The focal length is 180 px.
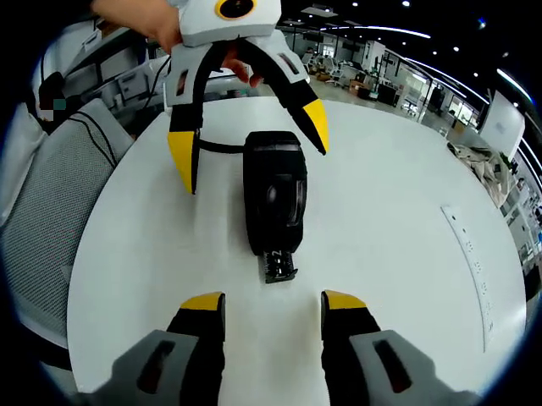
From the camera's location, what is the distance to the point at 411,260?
0.154 metres

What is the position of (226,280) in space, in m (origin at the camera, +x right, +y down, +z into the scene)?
(-0.041, 0.060, 0.140)

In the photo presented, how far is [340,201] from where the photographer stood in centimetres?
20.2

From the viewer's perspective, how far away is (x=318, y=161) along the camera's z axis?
0.250m

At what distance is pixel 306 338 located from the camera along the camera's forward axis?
0.112 metres

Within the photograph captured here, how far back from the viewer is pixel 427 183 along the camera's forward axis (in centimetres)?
24.8

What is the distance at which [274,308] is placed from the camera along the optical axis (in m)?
0.128

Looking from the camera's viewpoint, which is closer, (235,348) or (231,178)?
(235,348)

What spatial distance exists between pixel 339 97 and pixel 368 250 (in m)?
3.877

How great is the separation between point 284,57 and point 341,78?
5.382 metres

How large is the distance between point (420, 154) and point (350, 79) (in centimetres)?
497.6

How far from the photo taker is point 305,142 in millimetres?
283

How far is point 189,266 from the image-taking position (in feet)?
0.473

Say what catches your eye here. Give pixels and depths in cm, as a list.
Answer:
- case (275,190): 11.3 cm

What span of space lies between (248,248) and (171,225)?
0.090 metres

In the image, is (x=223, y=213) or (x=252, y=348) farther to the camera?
(x=223, y=213)

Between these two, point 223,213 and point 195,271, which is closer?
point 195,271

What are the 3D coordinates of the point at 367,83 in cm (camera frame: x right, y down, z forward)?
(245.0, -330.5, 334.0)
